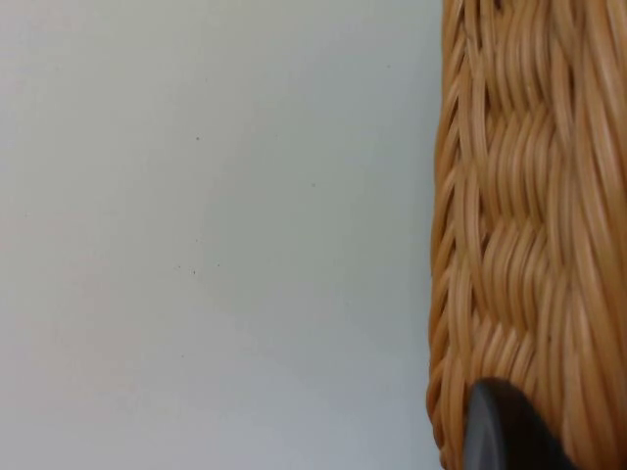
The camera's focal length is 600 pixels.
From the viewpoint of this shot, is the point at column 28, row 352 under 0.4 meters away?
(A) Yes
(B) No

(A)

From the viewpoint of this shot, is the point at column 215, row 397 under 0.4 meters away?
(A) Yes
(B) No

(A)

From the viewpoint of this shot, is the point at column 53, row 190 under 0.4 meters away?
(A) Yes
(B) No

(A)

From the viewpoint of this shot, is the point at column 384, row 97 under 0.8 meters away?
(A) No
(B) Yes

(B)

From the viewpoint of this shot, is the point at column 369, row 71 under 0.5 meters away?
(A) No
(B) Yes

(B)

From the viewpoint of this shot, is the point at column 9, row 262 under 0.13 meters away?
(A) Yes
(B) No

(B)

